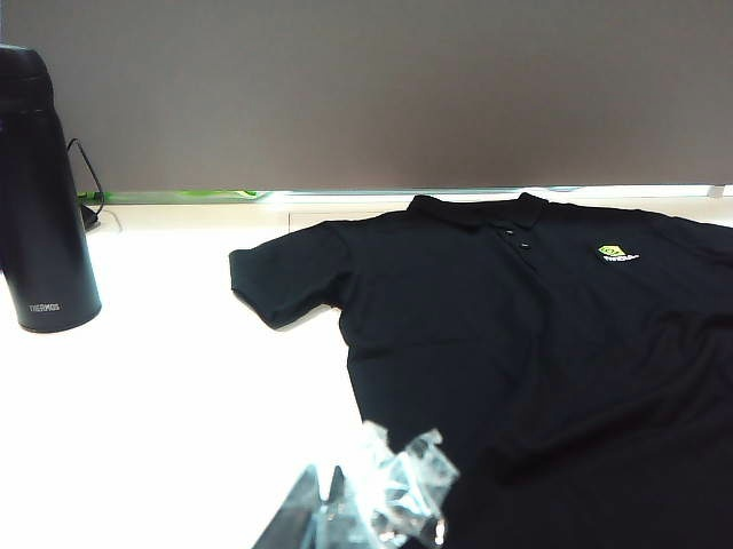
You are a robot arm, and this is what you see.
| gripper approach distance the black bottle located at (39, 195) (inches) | 12.4 |
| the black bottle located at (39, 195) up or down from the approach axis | down |
